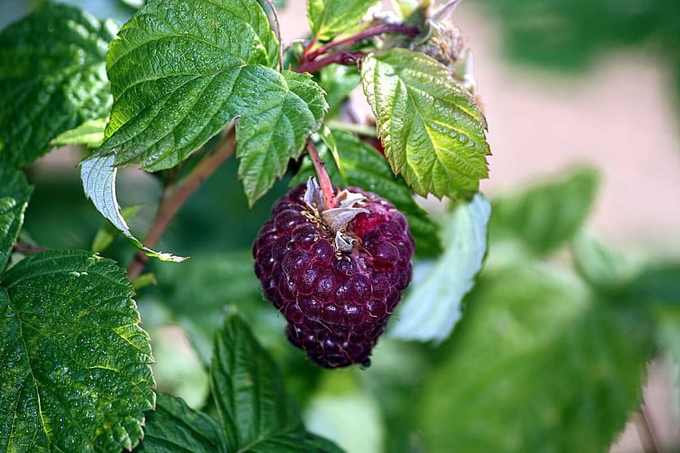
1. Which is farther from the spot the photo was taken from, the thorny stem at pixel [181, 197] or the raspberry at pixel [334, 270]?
The thorny stem
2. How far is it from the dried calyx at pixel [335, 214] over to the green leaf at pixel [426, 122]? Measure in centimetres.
1.6 centimeters
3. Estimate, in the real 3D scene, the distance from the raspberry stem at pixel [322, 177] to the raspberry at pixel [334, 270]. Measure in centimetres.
1.1 centimeters
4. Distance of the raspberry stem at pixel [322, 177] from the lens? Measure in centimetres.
13.0 centimeters
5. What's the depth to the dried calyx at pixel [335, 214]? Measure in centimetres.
12.9 centimeters
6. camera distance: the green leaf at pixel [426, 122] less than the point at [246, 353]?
Yep
